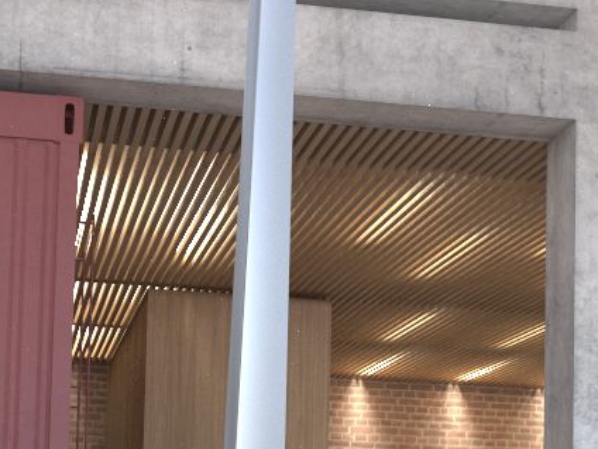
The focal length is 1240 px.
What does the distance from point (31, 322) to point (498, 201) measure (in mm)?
3287

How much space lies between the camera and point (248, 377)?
184 cm

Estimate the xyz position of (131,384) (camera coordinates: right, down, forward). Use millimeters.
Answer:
(-1461, 1374, 10807)

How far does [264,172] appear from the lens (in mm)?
1937

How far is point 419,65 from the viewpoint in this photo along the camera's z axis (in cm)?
637

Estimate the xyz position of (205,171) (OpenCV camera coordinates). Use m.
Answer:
(-0.54, -0.29, 7.26)

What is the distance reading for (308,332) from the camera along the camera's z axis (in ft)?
32.7

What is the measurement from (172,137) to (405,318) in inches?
182

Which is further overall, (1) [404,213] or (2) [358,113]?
(1) [404,213]

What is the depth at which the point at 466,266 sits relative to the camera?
9.28 metres

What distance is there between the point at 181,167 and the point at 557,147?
2.04 meters

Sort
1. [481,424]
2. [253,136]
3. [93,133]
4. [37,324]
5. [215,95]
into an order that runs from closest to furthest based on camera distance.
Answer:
[253,136]
[37,324]
[215,95]
[93,133]
[481,424]

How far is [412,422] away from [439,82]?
27.3ft

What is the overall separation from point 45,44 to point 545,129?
2520mm

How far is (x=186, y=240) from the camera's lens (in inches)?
341

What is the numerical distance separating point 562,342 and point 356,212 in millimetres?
2047

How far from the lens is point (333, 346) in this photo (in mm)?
12407

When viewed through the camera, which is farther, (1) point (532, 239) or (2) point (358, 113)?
(1) point (532, 239)

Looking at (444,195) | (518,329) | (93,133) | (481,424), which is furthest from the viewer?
(481,424)

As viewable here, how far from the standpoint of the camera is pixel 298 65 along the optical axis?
623 centimetres

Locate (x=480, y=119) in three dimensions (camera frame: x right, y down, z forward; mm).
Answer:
(887, -494, 6495)

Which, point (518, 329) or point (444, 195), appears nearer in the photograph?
point (444, 195)

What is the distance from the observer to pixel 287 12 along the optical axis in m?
2.02
